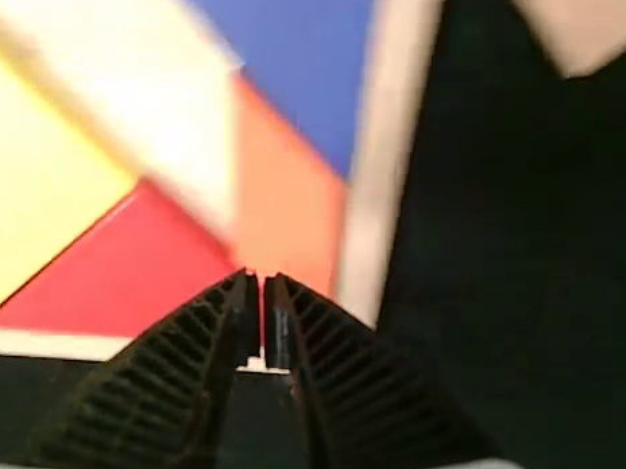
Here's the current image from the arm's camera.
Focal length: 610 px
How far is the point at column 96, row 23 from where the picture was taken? Roughly 5.1 inches from the viewpoint.
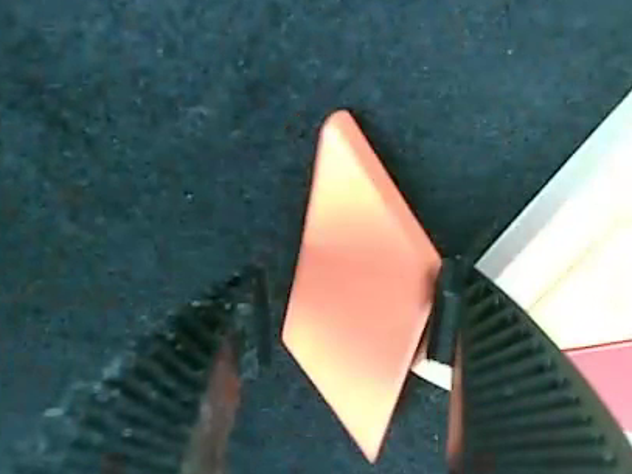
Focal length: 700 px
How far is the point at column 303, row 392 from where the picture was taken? Roughly 6.2 inches from the viewpoint.
